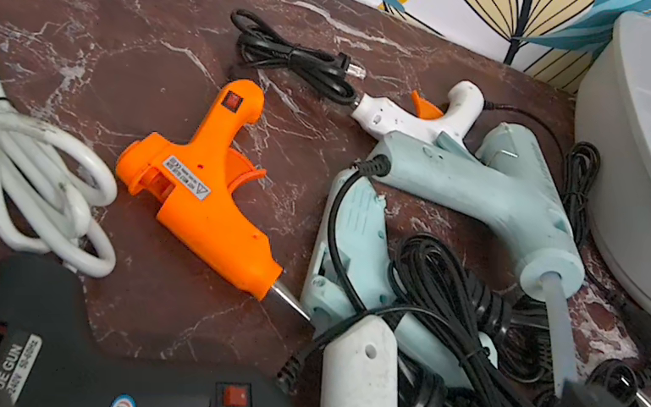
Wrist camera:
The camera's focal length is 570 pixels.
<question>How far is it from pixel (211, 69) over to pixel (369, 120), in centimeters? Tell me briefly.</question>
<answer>Pixel (369, 120) lies at a distance from pixel (211, 69) of about 11.9cm.</answer>
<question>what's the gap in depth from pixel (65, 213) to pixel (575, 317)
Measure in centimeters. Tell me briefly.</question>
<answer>From the viewpoint, pixel (575, 317) is farther than pixel (65, 213) by approximately 19.3cm.</answer>
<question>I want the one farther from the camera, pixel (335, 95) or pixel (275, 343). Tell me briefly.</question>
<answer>Depth comparison of pixel (335, 95) and pixel (275, 343): the farther is pixel (335, 95).</answer>
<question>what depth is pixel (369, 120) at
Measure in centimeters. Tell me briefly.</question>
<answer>The z-distance from the camera to pixel (369, 120) is 41.4cm.</answer>
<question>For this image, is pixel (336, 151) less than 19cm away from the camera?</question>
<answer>no</answer>
